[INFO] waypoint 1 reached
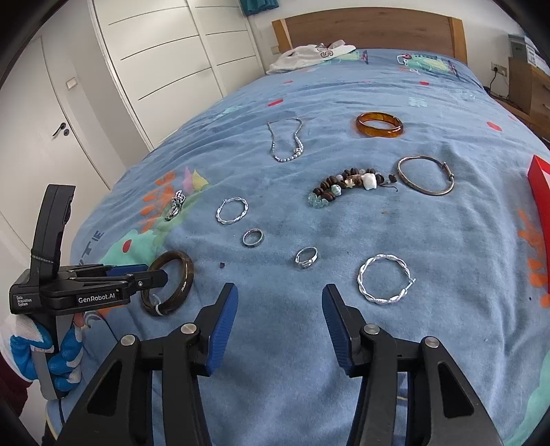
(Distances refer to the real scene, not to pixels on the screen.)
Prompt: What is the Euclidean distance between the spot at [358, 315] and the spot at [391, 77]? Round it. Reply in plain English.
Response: Straight-line distance, the spot at [358, 315] to the spot at [391, 77]: 85 centimeters.

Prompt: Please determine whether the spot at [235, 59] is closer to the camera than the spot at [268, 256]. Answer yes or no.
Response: No

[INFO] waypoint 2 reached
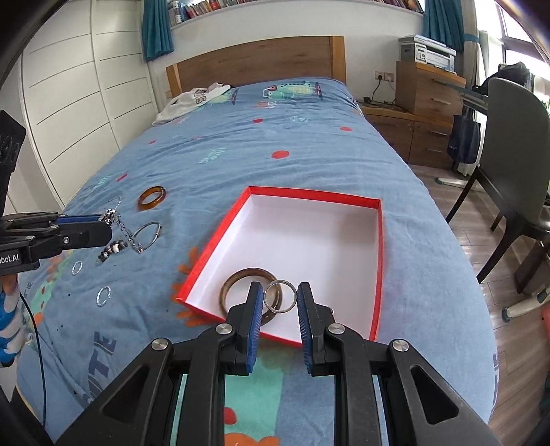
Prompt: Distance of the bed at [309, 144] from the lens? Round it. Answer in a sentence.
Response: The bed at [309, 144] appears at a camera distance of 54 centimeters.

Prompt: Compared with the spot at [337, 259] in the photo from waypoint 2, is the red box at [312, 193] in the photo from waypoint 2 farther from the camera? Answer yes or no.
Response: Yes

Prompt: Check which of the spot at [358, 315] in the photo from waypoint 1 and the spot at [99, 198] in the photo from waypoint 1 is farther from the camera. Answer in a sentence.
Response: Given the spot at [358, 315] in the photo from waypoint 1 and the spot at [99, 198] in the photo from waypoint 1, the farther one from the lens is the spot at [99, 198] in the photo from waypoint 1.

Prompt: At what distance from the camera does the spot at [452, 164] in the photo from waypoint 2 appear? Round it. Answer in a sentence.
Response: Judging by eye, the spot at [452, 164] in the photo from waypoint 2 is 129 centimeters from the camera.

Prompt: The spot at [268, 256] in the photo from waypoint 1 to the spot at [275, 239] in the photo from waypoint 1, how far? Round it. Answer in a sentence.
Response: A straight line from the spot at [268, 256] in the photo from waypoint 1 to the spot at [275, 239] in the photo from waypoint 1 would be 2 centimeters long.

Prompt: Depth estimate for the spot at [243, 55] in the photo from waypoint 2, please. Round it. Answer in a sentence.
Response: Measured from the camera, the spot at [243, 55] in the photo from waypoint 2 is 125 centimeters away.

